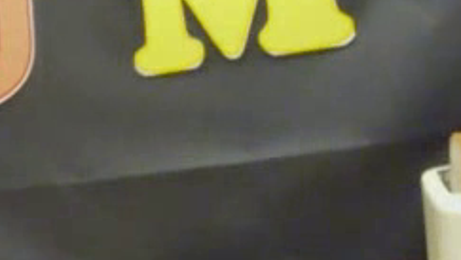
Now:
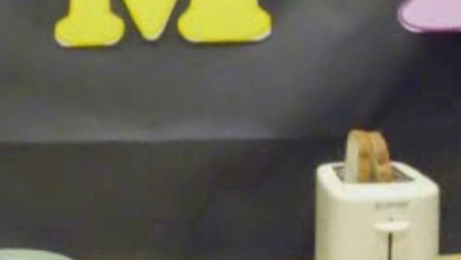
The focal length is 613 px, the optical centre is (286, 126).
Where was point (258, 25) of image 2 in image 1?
[342, 30]
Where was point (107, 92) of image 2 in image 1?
[197, 116]
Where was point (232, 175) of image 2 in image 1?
[337, 186]
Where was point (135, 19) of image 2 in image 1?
[214, 39]
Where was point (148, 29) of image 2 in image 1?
[229, 48]
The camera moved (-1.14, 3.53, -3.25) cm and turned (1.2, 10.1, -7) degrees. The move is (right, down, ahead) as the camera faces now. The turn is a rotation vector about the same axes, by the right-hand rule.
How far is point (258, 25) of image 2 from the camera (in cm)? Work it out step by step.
Same point in image 1: (342, 30)
Lens distortion: too large to triangulate
Estimated depth ≈ 92.8 cm
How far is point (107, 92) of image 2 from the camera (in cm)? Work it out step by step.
Same point in image 1: (197, 116)
Lens distortion: too large to triangulate
Estimated depth ≈ 90.0 cm
